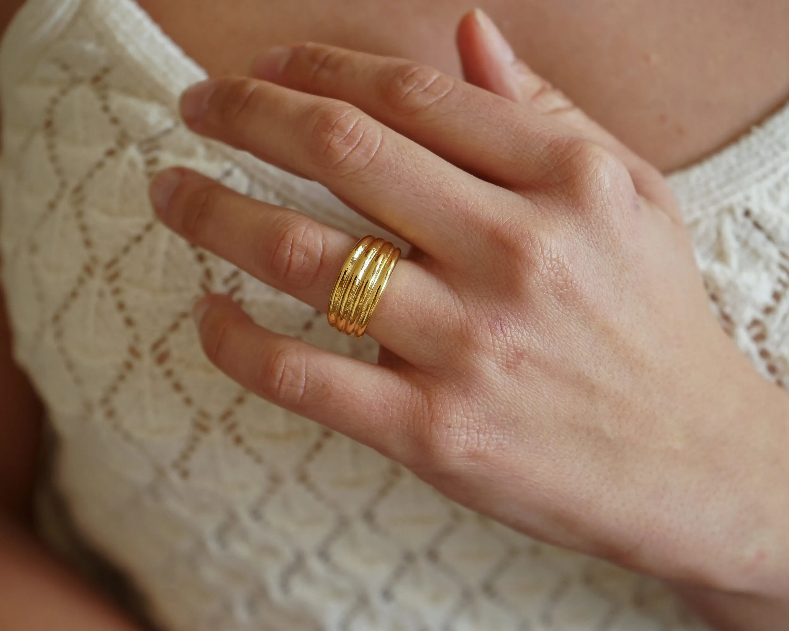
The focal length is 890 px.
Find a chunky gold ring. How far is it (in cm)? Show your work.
Position in the image: (361, 285)
Endpoints: (340, 330), (382, 239)
Size in pixels = √((382 − 340)² + (330 − 239)²) = 100 px
True size ≈ 2.0 cm
Depth = focal length × true size ÷ size in pixels = 890 × 2.0 ÷ 100 = 17.8 cm
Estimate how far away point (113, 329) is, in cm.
21.2
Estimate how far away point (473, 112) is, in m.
0.187
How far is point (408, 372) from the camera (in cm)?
18.5
